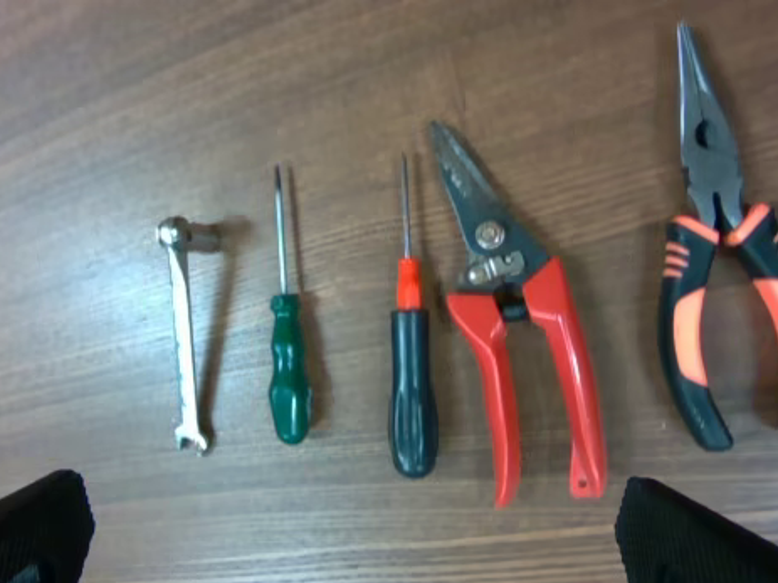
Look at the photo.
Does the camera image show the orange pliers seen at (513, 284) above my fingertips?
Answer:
yes
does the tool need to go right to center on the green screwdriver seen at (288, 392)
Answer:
no
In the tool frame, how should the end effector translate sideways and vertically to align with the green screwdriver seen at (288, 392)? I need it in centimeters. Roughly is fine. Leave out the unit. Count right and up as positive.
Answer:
(-3, -8)
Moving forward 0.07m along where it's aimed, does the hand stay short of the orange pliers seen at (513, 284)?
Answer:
yes
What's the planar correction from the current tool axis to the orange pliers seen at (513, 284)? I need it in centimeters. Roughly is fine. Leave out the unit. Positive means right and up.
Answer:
(7, -2)
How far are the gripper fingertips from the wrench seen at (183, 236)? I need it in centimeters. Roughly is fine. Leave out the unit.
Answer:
20
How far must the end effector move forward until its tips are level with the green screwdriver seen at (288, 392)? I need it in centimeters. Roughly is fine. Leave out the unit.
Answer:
15
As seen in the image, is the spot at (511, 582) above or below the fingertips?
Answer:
below
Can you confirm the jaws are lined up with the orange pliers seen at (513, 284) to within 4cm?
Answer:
no
